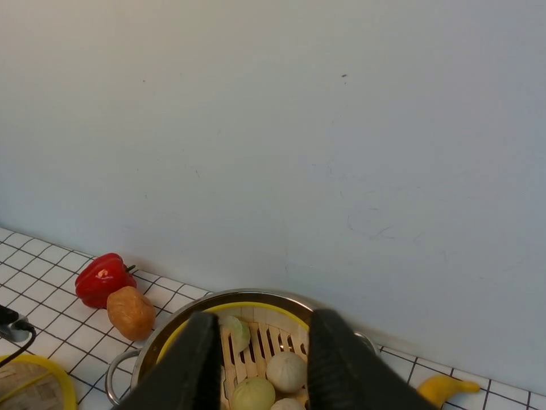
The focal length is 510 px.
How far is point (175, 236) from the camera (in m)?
0.822
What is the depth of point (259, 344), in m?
0.678
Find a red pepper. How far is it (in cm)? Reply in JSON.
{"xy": [106, 277], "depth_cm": 81.5}
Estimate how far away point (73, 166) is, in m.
0.837
